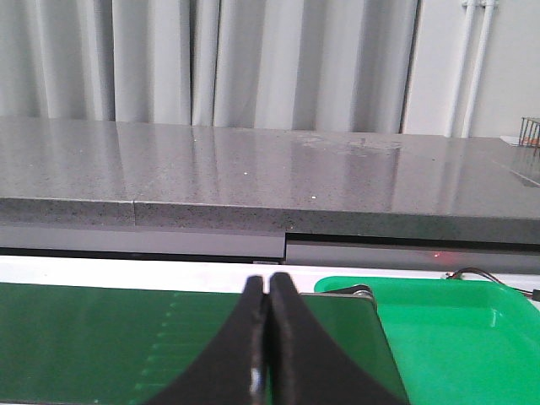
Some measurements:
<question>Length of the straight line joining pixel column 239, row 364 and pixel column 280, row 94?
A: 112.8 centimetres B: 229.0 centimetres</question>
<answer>A</answer>
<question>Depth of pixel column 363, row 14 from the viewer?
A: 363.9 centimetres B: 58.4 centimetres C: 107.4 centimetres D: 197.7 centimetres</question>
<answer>C</answer>
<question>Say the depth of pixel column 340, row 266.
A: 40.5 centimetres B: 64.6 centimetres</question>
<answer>B</answer>
